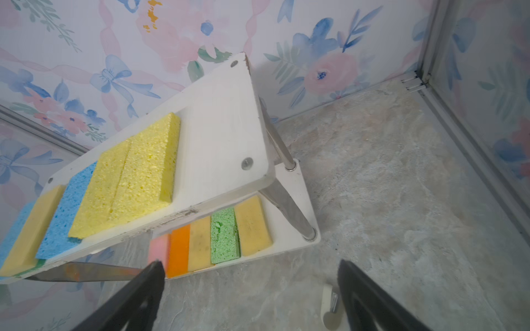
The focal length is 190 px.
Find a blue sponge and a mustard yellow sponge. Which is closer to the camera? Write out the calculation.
Blue sponge: at (56, 244), depth ≈ 23.8 cm
Mustard yellow sponge: at (144, 193), depth ≈ 19.1 cm
Depths: 19.1 < 23.8
Closer to the camera: mustard yellow sponge
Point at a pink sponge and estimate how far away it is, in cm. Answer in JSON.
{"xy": [159, 245], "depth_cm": 52.0}
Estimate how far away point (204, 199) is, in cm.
17.1
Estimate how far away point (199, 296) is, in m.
0.499
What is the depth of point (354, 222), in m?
0.415
